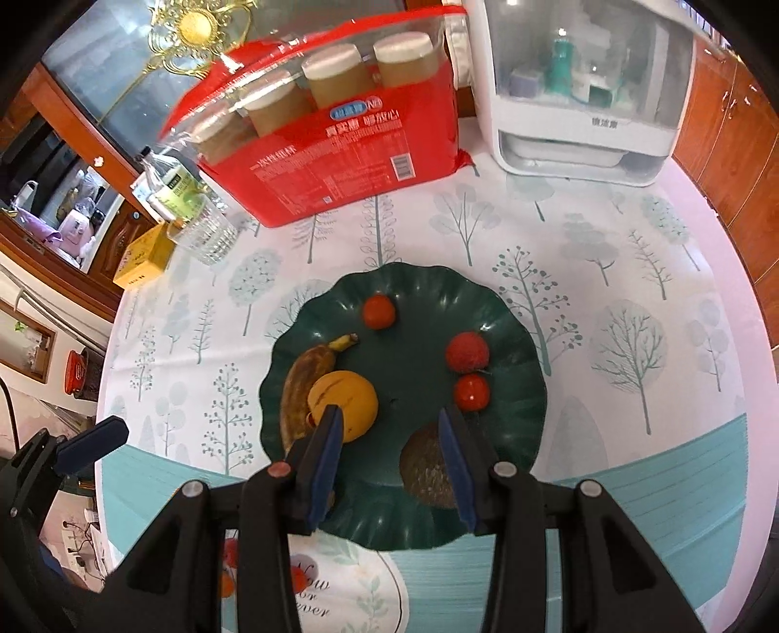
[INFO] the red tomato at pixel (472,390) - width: 27 mm.
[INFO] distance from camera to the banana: 246 mm.
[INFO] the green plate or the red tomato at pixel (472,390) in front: The red tomato.
